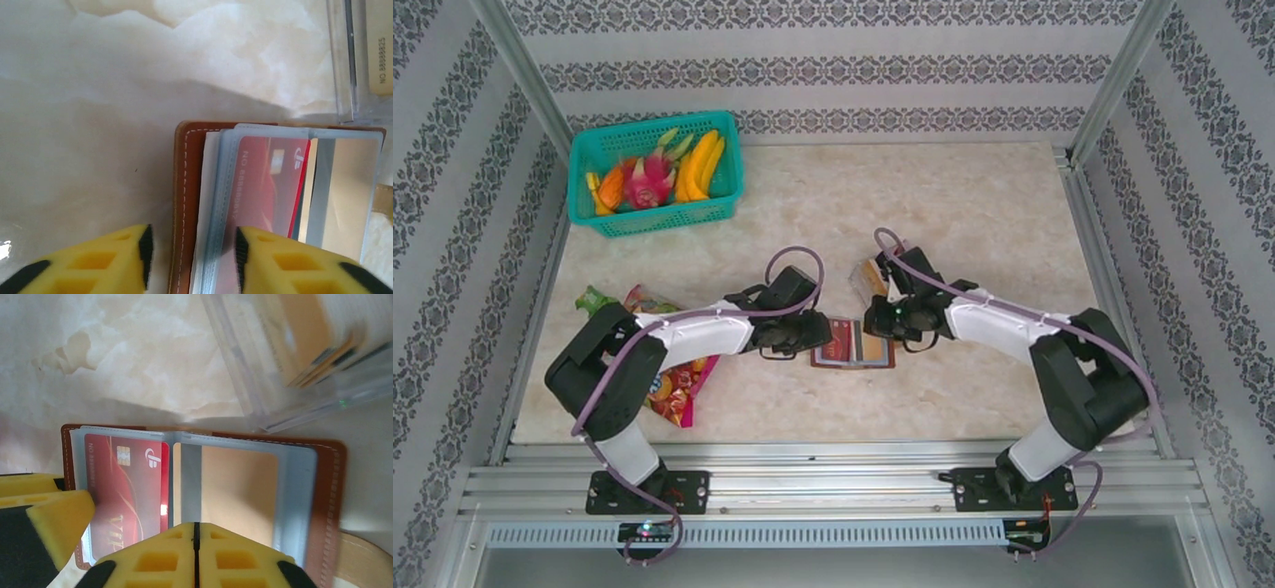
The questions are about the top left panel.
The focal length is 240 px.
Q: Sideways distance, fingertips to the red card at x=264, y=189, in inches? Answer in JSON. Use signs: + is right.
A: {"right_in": 1.1}
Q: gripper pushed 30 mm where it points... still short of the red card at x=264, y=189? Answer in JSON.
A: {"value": false}
